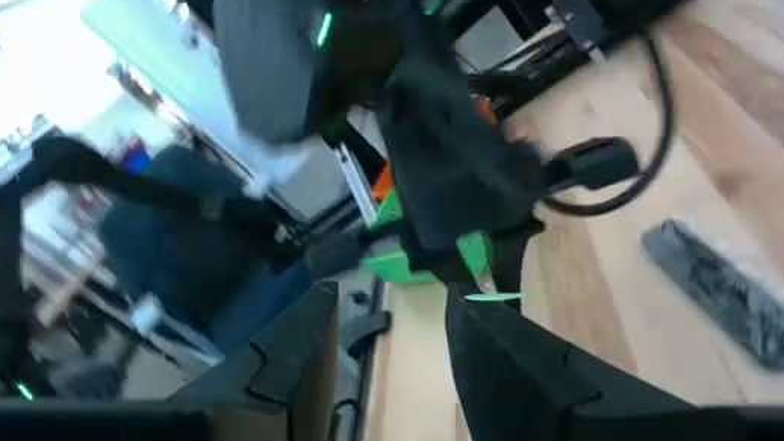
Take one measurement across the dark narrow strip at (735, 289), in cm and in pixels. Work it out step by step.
Physical span ≈ 3.3 cm
Endpoints: (710, 316), (750, 274)
Span in the image = √((750 − 710)² + (316 − 274)²) = 58 px
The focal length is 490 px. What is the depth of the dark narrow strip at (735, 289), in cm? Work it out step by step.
Distance = focal length × physical span / span in the image = 490 × 3.3 / 58 = 27.9 cm
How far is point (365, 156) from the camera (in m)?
0.691
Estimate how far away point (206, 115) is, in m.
4.299
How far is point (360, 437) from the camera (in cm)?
42.9
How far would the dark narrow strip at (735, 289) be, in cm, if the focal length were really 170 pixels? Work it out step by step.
Distance = focal length × physical span / span in the image = 170 × 3.3 / 58 = 9.7 cm
